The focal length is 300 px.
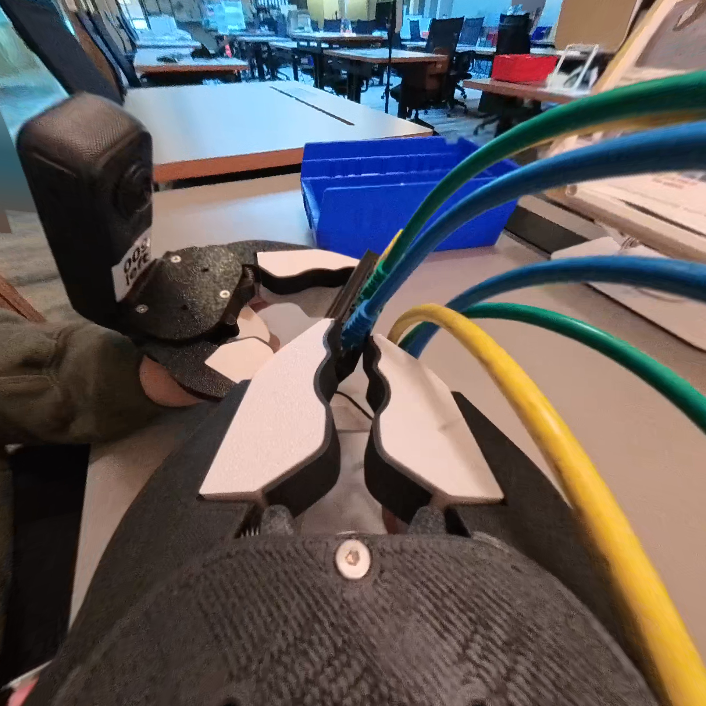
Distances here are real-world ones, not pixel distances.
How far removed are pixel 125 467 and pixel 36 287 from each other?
2.113 meters

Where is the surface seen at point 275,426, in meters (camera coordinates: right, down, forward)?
(-0.021, 0.020, 0.080)

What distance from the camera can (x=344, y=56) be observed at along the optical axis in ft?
9.045

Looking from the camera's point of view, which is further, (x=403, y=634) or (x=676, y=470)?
(x=676, y=470)

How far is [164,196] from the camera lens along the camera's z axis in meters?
0.584

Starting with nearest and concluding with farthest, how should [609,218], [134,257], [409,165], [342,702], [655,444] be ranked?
[342,702] → [134,257] → [655,444] → [609,218] → [409,165]

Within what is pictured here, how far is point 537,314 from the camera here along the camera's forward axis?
8.7 centimetres

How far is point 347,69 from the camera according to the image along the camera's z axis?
116.97 inches

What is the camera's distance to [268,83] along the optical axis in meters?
1.447

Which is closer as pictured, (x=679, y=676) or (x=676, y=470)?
(x=679, y=676)

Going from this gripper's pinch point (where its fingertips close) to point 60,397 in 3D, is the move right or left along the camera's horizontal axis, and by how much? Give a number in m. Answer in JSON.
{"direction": "left", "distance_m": 0.209}

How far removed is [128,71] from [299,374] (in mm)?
3263

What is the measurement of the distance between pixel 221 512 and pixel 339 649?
3.3 cm

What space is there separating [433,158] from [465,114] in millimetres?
5359

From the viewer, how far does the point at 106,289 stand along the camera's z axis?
0.147 metres

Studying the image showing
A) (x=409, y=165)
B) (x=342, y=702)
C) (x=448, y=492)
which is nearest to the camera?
(x=342, y=702)

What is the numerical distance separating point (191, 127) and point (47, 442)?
0.901m

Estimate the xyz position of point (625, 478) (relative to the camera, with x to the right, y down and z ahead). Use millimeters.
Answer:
(208, 96, 227)

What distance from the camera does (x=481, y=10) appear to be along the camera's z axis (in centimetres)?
459.2

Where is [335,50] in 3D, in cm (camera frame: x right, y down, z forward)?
(-19.1, -324.5, 317.4)

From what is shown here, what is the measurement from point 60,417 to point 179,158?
610 mm

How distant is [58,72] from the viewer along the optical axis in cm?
77.8

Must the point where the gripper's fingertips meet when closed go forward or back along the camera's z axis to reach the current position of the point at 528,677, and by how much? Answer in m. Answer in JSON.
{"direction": "back", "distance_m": 0.106}

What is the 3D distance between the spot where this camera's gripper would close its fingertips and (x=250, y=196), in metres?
0.580

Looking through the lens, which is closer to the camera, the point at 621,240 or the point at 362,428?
the point at 362,428

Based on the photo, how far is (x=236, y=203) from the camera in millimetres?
567

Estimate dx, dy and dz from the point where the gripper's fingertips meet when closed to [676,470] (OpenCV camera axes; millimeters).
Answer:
(252, 100, 86)
